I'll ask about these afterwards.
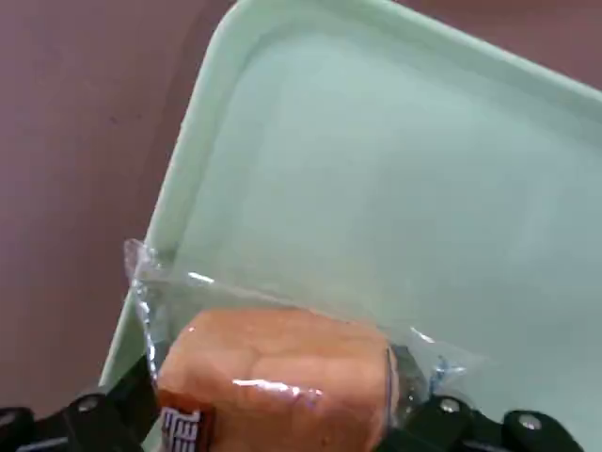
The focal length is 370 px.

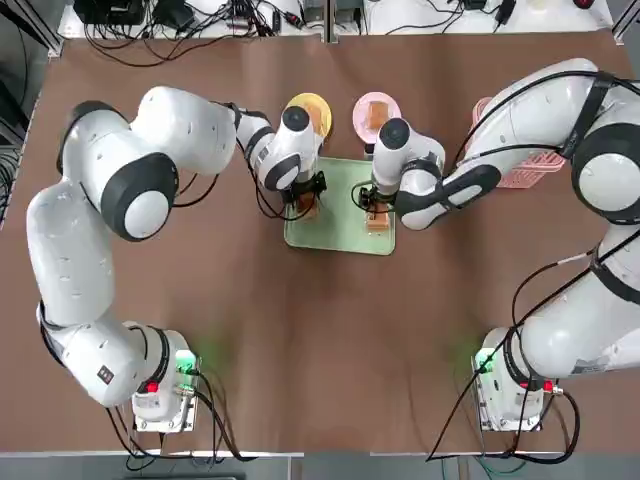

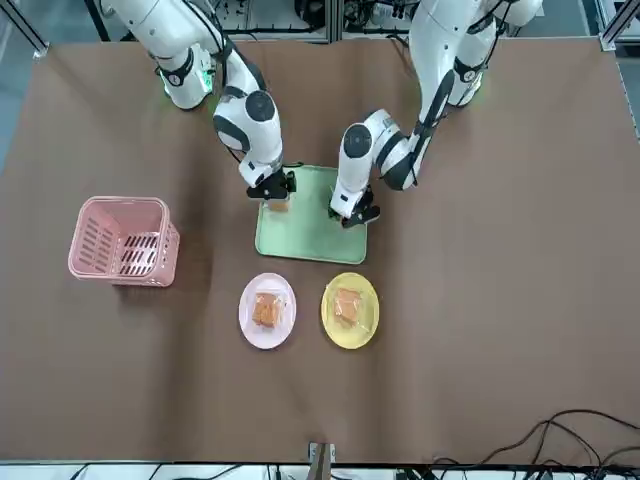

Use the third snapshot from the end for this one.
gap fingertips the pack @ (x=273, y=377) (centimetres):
5.2
